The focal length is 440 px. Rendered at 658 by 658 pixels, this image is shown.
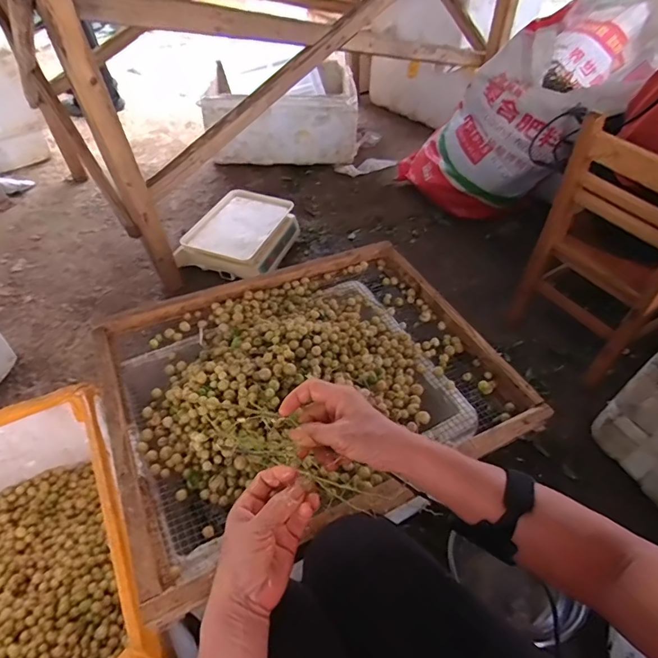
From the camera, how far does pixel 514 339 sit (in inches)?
47.28

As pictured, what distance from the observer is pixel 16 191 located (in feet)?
4.982

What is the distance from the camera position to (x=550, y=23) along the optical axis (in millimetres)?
1089

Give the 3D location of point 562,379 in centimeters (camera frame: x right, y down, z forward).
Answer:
(57.6, 12.4, 108.5)

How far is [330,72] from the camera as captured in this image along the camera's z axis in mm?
1810

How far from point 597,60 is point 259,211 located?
1083mm

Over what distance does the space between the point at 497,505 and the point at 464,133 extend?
1.205m

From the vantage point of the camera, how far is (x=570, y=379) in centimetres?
108.5

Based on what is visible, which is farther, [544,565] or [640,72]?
[640,72]

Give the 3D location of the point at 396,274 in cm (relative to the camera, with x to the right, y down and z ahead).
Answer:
(13.5, -10.8, 87.8)

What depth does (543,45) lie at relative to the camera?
3.582 ft

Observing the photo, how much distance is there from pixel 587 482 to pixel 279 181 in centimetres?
141.8

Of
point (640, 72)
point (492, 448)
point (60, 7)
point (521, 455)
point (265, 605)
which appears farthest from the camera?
point (640, 72)

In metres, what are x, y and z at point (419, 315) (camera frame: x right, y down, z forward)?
(0.168, -0.025, 0.815)

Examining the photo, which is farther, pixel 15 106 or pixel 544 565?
pixel 15 106

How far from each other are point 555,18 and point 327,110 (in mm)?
777

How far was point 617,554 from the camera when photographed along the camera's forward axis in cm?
34.1

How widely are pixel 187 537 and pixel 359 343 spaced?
369 mm

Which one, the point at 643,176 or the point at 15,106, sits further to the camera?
the point at 15,106

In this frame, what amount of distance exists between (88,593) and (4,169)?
1.589 metres

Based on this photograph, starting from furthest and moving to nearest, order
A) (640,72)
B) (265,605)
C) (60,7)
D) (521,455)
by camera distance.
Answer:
1. (640,72)
2. (521,455)
3. (60,7)
4. (265,605)

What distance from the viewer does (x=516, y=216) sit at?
1.407 m

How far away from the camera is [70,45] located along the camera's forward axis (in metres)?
0.781
